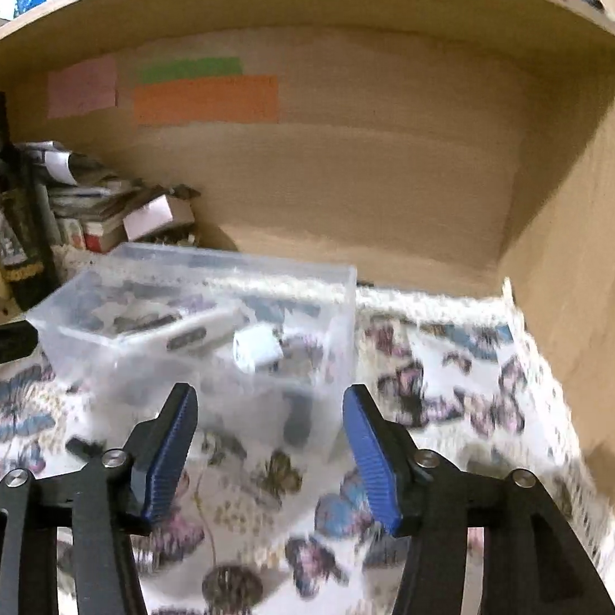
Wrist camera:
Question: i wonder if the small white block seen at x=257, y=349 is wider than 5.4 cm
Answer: no

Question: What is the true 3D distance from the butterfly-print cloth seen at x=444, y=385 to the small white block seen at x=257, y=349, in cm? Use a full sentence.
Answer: The actual distance between the butterfly-print cloth seen at x=444, y=385 and the small white block seen at x=257, y=349 is close to 17.4 cm.

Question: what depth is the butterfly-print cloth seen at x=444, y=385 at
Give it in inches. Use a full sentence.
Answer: The butterfly-print cloth seen at x=444, y=385 has a depth from the camera of 11.0 in.

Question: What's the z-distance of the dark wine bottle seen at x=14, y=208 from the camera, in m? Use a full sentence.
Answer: The dark wine bottle seen at x=14, y=208 has a depth from the camera of 0.309 m.

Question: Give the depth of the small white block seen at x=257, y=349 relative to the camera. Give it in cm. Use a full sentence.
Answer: Relative to the camera, the small white block seen at x=257, y=349 sits at a depth of 27.7 cm.

